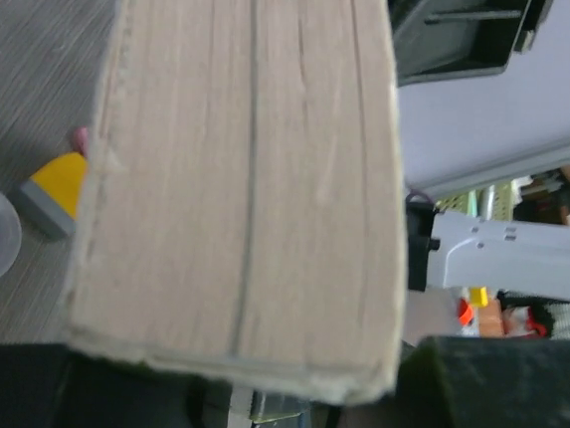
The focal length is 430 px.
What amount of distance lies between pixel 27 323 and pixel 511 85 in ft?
2.169

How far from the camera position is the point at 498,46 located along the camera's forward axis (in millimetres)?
186

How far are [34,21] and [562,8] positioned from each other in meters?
0.574

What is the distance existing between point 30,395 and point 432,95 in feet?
2.322

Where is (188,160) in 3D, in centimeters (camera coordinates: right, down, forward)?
(-1.2, -0.7, 5.3)

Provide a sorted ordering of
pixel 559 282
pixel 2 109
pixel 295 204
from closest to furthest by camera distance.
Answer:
pixel 295 204, pixel 2 109, pixel 559 282

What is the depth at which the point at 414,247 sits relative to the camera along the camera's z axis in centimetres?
41.4

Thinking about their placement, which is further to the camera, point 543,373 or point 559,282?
point 559,282

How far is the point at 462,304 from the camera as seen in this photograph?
881 mm

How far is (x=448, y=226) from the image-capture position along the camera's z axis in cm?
41.4

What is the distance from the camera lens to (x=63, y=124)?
317mm

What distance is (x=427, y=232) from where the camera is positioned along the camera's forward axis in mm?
424

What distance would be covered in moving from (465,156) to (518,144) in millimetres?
83

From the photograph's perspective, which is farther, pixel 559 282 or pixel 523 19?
pixel 559 282

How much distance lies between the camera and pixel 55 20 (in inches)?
13.14

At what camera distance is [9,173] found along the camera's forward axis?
279 millimetres

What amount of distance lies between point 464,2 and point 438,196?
2.201ft

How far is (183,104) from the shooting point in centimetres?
5.5

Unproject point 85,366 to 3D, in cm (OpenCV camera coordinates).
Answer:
(-1.7, 1.3, 3.6)

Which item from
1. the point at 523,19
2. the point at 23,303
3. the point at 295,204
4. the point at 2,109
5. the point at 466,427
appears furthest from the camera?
the point at 2,109

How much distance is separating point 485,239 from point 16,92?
15.68 inches

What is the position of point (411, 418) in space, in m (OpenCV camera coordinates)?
(0.012, 0.019, 0.040)

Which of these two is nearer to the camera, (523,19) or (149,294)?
(149,294)
